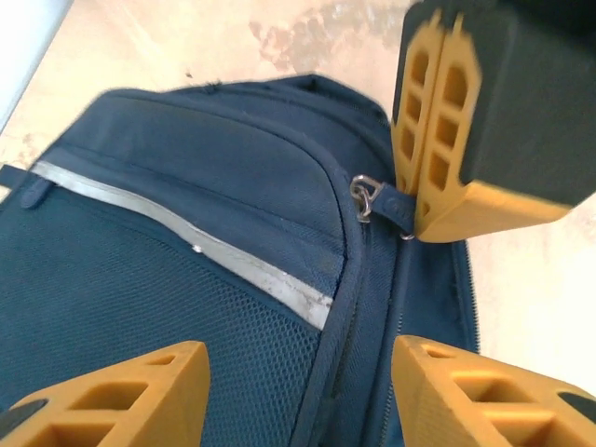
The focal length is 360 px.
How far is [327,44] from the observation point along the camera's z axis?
348mm

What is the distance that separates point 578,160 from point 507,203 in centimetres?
1.9

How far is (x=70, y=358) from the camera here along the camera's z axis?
161mm

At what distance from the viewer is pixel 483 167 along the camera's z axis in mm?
88

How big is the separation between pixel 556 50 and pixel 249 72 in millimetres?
325

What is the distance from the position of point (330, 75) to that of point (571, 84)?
0.273m

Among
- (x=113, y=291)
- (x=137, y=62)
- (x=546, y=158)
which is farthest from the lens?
(x=137, y=62)

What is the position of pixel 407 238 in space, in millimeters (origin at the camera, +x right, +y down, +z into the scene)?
(43, 7, 136)

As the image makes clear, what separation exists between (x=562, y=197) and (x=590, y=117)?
2.2 cm

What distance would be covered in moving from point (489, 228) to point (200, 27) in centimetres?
41.5

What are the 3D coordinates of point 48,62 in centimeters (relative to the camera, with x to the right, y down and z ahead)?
(-32.6, -21.1, 47.7)

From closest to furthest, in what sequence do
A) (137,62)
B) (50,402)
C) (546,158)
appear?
(50,402) → (546,158) → (137,62)

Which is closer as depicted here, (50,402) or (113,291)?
(50,402)

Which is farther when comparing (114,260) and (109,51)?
(109,51)

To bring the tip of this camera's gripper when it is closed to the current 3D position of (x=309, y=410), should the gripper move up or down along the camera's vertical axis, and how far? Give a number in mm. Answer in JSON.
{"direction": "down", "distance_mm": 24}

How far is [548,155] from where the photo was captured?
88mm

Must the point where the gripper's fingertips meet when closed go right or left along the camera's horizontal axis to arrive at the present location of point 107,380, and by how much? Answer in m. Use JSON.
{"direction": "left", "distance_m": 0.038}

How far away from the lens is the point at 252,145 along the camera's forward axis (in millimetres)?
141

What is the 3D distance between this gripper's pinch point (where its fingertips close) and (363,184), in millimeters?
60

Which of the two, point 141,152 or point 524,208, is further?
point 141,152

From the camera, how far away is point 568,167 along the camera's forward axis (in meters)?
0.090

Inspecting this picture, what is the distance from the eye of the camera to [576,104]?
8.0 cm

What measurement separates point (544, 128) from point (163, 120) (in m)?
0.150

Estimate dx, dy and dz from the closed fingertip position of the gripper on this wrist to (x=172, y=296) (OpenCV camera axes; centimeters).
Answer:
(-5.1, -0.3, 5.6)

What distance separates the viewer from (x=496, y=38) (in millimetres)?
76

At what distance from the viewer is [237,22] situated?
1.316 ft

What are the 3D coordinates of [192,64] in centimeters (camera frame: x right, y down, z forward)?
(-11.1, -17.0, 39.2)
